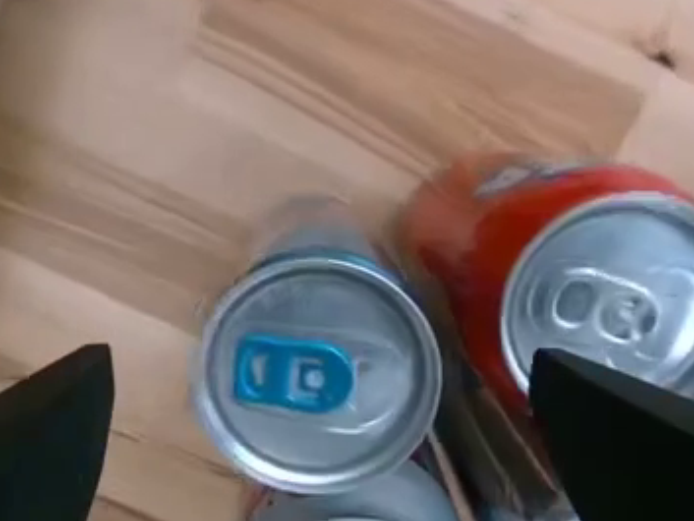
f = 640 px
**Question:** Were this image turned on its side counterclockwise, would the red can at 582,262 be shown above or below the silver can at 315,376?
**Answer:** above

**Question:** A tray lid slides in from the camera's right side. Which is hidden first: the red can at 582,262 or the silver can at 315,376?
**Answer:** the red can

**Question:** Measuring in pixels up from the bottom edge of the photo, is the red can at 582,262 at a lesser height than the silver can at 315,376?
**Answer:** no

